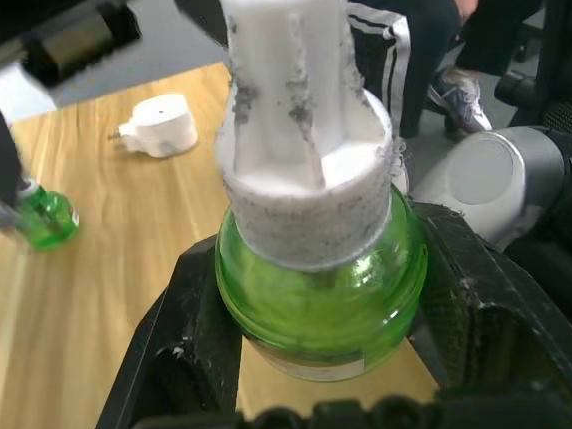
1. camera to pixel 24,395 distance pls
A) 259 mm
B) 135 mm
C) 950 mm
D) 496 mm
A
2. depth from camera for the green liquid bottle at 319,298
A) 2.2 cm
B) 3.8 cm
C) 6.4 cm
C
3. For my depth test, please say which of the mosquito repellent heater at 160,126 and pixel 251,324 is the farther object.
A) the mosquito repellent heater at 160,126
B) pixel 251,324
A
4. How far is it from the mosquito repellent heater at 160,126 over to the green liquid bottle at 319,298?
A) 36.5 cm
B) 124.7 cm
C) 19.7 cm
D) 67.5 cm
A
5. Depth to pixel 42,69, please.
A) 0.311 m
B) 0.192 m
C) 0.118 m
C
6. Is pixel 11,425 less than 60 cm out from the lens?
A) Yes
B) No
A
